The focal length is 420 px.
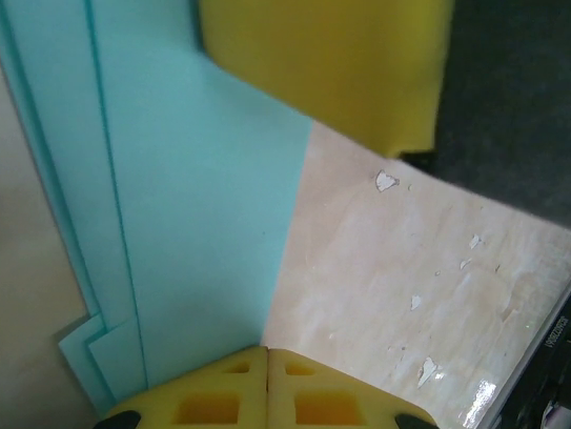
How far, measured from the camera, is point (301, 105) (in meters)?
0.05

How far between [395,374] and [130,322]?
4.43 inches

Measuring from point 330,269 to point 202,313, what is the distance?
39 millimetres

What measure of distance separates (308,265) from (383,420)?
0.04 metres

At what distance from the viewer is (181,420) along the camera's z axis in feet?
0.22

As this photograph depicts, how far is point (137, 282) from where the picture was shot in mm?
67

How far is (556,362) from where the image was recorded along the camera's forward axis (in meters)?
0.34

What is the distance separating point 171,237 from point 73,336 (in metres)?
0.02

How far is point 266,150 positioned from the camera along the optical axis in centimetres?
8.1

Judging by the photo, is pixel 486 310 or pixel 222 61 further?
pixel 486 310

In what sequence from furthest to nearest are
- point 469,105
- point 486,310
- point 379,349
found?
point 486,310 > point 379,349 > point 469,105

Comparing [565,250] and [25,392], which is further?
[565,250]

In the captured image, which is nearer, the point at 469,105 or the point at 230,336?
the point at 469,105

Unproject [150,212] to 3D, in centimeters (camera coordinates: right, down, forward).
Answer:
(-2.2, 0.0, 6.6)

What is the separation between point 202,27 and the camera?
0.204ft

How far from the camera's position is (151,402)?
0.216 feet

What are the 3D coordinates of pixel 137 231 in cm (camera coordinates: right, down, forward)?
(-2.4, 0.3, 6.5)

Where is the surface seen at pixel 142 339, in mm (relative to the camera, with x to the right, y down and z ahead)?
(-25, 21, 70)

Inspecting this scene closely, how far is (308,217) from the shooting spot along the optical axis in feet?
0.31

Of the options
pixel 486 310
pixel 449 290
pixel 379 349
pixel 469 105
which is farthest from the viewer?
pixel 486 310

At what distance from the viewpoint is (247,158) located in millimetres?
78

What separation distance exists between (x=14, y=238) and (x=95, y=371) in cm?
2.6

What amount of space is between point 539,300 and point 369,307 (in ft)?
0.76
